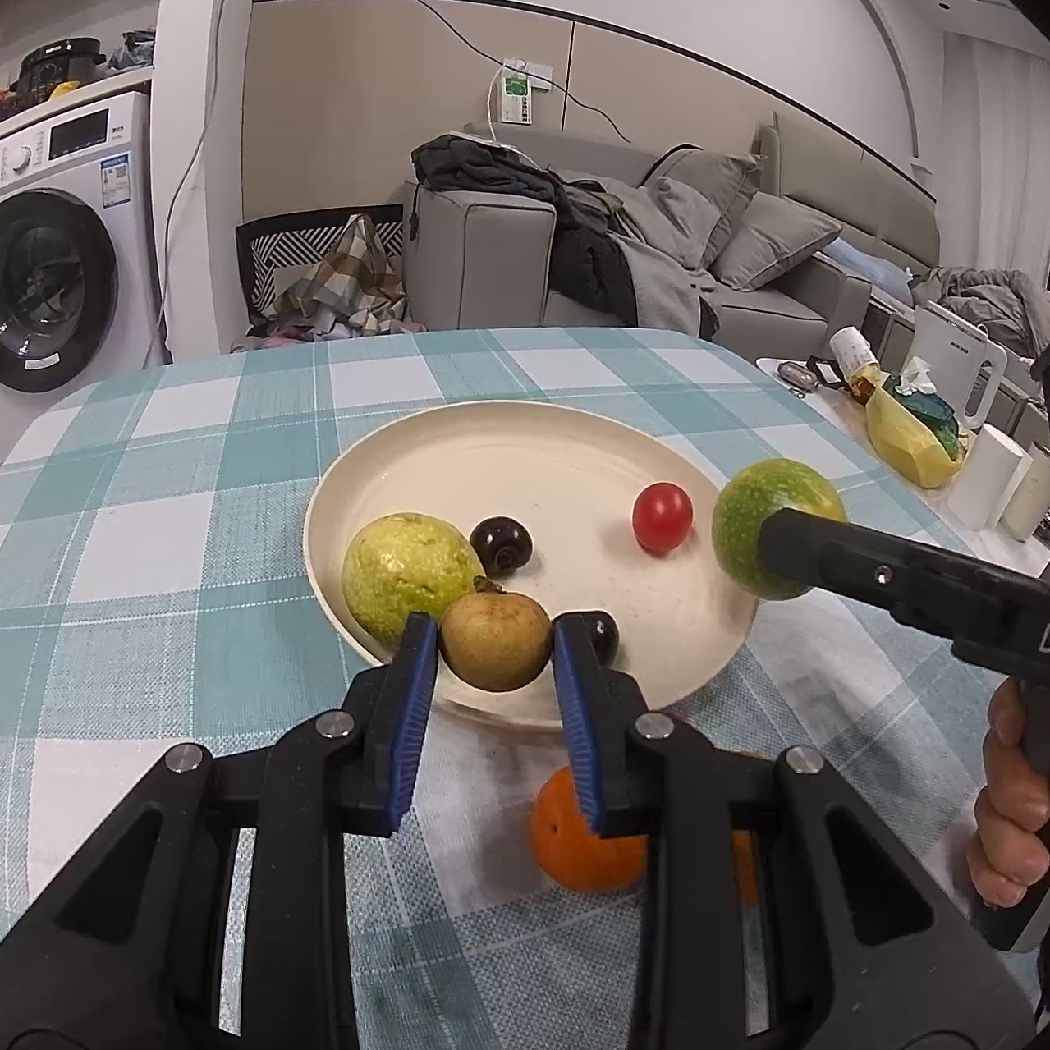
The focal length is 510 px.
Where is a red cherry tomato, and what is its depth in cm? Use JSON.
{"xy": [662, 519], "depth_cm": 21.8}
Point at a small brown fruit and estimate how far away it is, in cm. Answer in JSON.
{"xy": [497, 644], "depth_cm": 11.3}
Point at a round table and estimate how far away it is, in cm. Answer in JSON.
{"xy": [181, 492], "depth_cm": 24.2}
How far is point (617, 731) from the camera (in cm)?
8.0
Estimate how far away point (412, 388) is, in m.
0.355
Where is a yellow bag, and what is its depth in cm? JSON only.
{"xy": [907, 443], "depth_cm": 48.1}
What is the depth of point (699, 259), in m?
1.147
